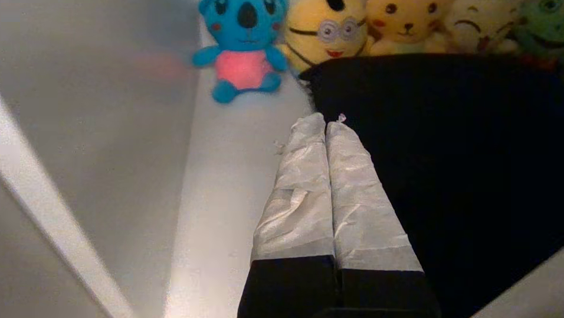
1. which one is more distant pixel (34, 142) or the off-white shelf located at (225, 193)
The off-white shelf located at (225, 193) is the farther one.
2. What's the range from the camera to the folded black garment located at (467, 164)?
Estimated at 43.5 centimeters.
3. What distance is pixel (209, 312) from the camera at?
About 39.6 centimeters from the camera.
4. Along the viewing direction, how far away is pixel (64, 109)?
Roughly 19.0 centimeters from the viewpoint.
